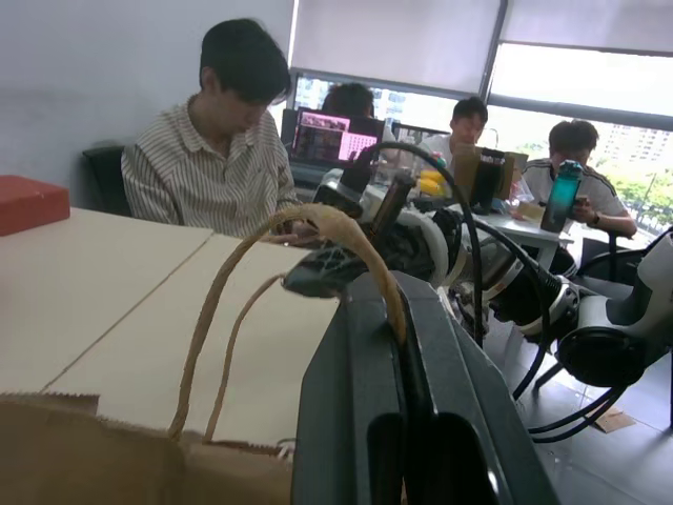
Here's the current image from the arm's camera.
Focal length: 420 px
What's the spatial distance between the spot at pixel (453,233) and the spot at pixel (496,216) in cm? Leave out the unit. 123.8
What's the spatial distance between the spot at pixel (628,362) and the spot at pixel (364,302) in cm? Leave out the unit. 38.9
What's the spatial distance between the spot at pixel (155,208) and the spot at pixel (161,123) in cm? Leave out the unit. 20.3
